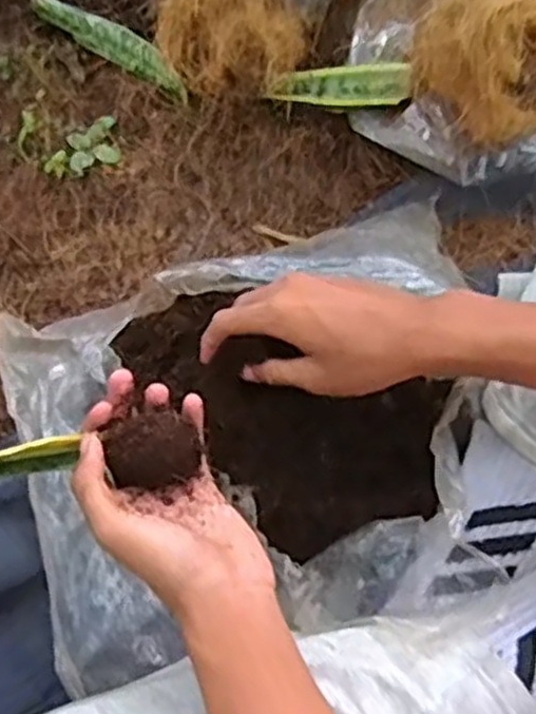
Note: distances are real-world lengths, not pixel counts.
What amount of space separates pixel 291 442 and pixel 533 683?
22.6 cm

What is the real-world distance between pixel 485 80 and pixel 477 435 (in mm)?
252

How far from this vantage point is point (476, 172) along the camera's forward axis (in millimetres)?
638

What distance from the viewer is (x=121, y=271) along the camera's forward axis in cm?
67.6

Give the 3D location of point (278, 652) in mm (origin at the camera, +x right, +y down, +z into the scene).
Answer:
(5, 153, 422)

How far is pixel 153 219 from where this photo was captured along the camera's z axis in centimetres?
68.8

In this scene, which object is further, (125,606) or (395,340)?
(125,606)

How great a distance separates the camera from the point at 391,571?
1.807ft

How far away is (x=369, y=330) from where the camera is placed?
0.489m

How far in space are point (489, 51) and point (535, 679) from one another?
1.359 ft

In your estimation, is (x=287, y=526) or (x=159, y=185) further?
(x=159, y=185)

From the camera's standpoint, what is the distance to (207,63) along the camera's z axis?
25.49 inches

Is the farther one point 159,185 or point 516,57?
point 159,185

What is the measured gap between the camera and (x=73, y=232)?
0.685 m

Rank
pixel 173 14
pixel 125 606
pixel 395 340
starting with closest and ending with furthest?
1. pixel 395 340
2. pixel 125 606
3. pixel 173 14

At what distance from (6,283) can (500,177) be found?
1.348 feet

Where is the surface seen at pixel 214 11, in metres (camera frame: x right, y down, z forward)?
(-0.043, -0.278, 0.646)

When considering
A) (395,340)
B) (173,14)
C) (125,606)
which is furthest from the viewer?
(173,14)

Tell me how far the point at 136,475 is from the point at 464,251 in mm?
342

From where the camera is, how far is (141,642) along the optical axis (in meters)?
0.546

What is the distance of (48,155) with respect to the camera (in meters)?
0.681

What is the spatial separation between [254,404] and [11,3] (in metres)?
0.427

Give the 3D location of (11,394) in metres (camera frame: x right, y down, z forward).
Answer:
(-0.183, 0.027, 0.581)
